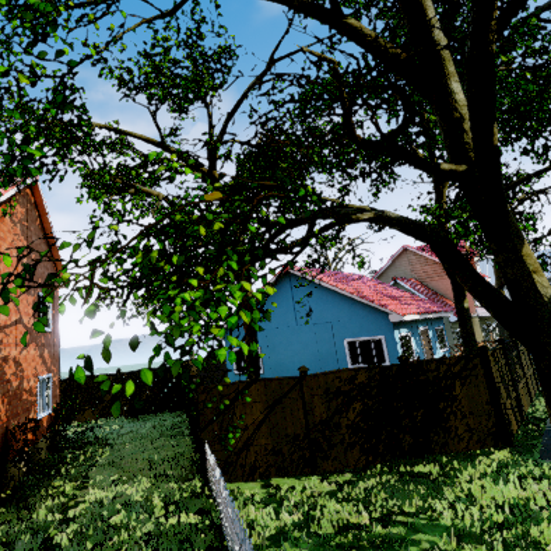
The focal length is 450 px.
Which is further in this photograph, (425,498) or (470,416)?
(470,416)

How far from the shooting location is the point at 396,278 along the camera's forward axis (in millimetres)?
35340

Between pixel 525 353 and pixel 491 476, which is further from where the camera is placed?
pixel 525 353

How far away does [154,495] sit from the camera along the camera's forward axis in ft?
35.6

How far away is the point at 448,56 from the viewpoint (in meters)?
5.99

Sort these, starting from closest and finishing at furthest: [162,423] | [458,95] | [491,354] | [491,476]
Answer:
[458,95]
[491,476]
[491,354]
[162,423]

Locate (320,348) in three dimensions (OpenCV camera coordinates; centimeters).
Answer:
(211, 355, 2441)

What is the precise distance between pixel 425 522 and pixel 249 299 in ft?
22.7

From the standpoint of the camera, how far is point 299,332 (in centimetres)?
2504

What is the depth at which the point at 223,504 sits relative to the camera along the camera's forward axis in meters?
8.68

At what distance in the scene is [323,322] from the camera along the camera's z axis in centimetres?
2435

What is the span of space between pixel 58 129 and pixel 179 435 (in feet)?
42.8

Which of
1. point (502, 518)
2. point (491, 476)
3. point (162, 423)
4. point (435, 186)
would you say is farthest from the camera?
point (162, 423)

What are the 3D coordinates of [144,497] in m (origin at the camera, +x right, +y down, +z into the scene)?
(-3.00, 4.84, 10.47)

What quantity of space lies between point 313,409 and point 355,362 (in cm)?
1102

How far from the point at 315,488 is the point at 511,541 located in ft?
13.5

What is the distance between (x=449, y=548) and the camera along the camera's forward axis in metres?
8.29

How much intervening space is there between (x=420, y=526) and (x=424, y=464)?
3.81m

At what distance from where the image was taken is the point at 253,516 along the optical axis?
9844 millimetres

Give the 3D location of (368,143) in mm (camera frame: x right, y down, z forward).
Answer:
(1123, -1673, 5598)

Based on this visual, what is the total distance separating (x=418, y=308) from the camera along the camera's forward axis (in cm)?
2573

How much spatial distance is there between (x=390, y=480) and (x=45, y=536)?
7649 millimetres

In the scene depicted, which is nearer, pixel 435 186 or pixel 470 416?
pixel 470 416
